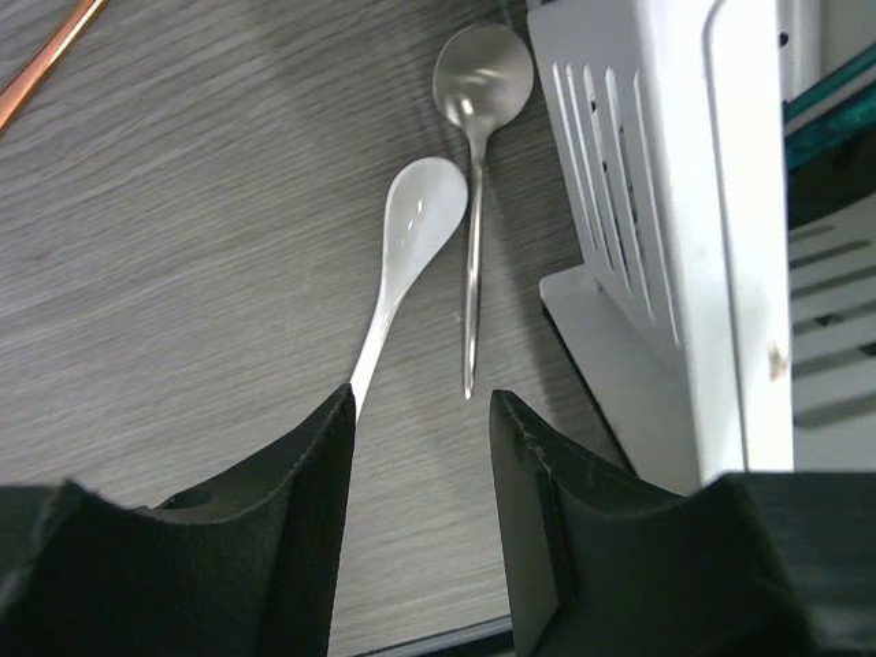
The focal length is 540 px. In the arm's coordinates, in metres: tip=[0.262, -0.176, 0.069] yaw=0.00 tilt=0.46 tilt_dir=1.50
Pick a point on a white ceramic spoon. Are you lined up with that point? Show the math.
White ceramic spoon: pixel (427, 199)
Where the gripper would land: (422, 318)
Error right in the image ≈ 0.001 m
Error up in the image ≈ 0.046 m
Image right, in the arm's axes = (cos(yaw), sin(yaw)) = (cos(0.00), sin(0.00)) = (1.000, 0.000)
Image up, in the arm's axes = (-sin(yaw), cos(yaw)) = (0.000, 1.000)
Move = error right × image right + error up × image up = 0.001 × (1.000, 0.000) + 0.046 × (0.000, 1.000) = (0.001, 0.046) m
Goal = tip + move = (0.262, -0.176) + (0.001, 0.046) = (0.263, -0.130) m
Length of the move = √(0.001² + 0.046²) = 0.046 m
Lined up (within 0.02 m)? 0.046 ≥ 0.02, so no
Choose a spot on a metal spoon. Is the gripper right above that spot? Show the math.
Metal spoon: pixel (482, 81)
Where the gripper would land: (422, 318)
Error right in the image ≈ 0.017 m
Error up in the image ≈ 0.080 m
Image right, in the arm's axes = (cos(yaw), sin(yaw)) = (cos(0.00), sin(0.00)) = (1.000, 0.000)
Image up, in the arm's axes = (-sin(yaw), cos(yaw)) = (0.000, 1.000)
Move = error right × image right + error up × image up = 0.017 × (1.000, 0.000) + 0.080 × (0.000, 1.000) = (0.017, 0.080) m
Goal = tip + move = (0.262, -0.176) + (0.017, 0.080) = (0.279, -0.096) m
Length of the move = √(0.017² + 0.080²) = 0.082 m
Lined up (within 0.02 m)? 0.082 ≥ 0.02, so no
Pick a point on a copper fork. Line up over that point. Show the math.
Copper fork: pixel (25, 82)
Where the gripper would land: (422, 318)
Error right in the image ≈ -0.119 m
Error up in the image ≈ 0.079 m
Image right, in the arm's axes = (cos(yaw), sin(yaw)) = (cos(0.00), sin(0.00)) = (1.000, 0.000)
Image up, in the arm's axes = (-sin(yaw), cos(yaw)) = (0.000, 1.000)
Move = error right × image right + error up × image up = -0.119 × (1.000, 0.000) + 0.079 × (0.000, 1.000) = (-0.119, 0.079) m
Goal = tip + move = (0.262, -0.176) + (-0.119, 0.079) = (0.143, -0.097) m
Length of the move = √((-0.119)² + 0.079²) = 0.143 m
Lined up before moving (within 0.02 m)? 0.143 ≥ 0.02, so no
